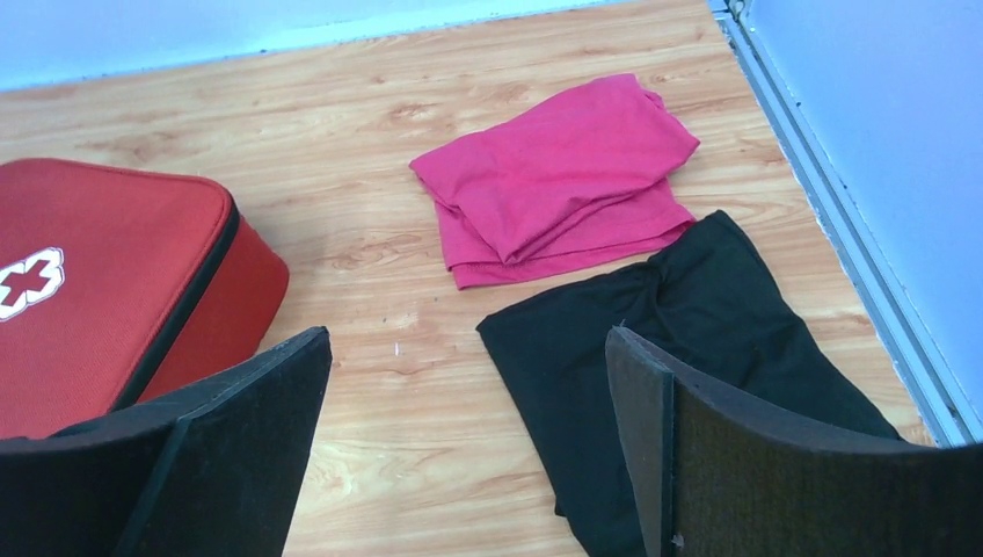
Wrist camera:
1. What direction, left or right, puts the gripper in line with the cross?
Left
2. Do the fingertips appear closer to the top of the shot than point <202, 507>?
Yes
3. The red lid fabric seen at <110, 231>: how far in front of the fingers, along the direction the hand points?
18.0 cm
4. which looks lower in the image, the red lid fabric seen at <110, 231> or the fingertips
The fingertips
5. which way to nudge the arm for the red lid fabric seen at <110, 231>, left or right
Left
